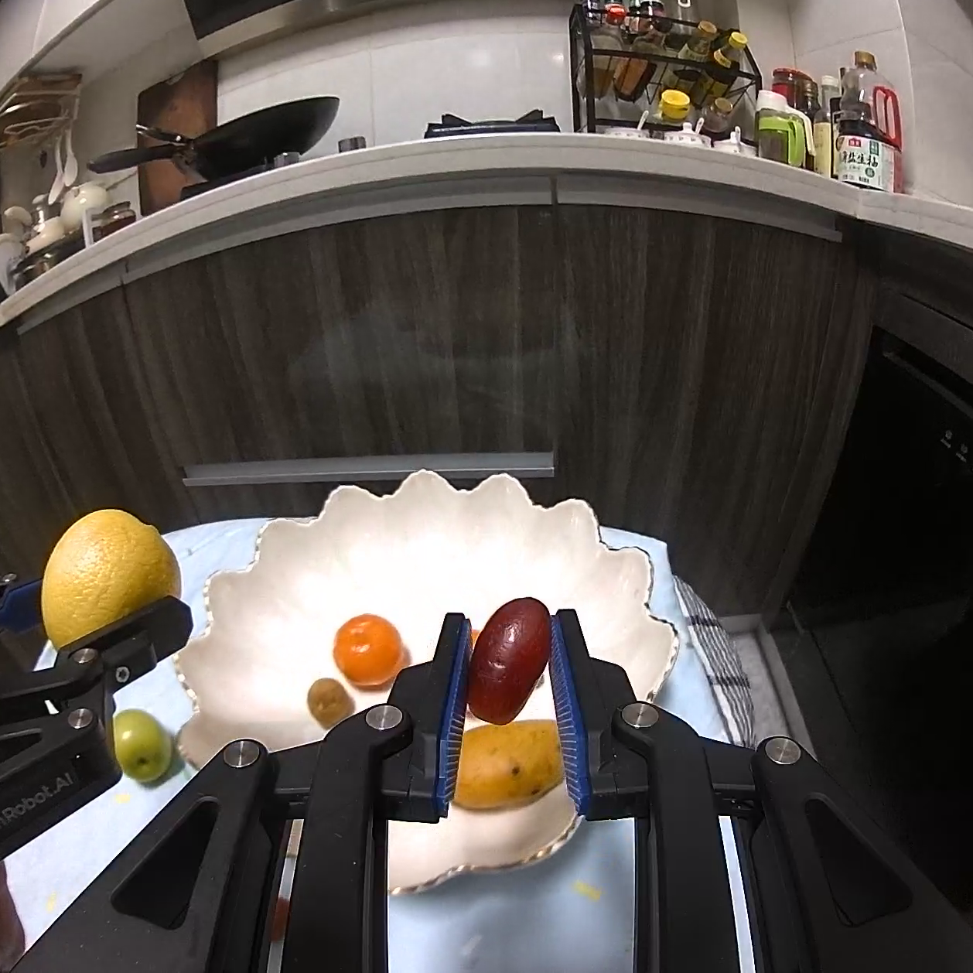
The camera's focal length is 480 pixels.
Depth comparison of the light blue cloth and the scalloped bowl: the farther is the scalloped bowl.
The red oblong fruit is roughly 0.7 inches across.
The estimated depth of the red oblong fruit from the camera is 4.2 inches.
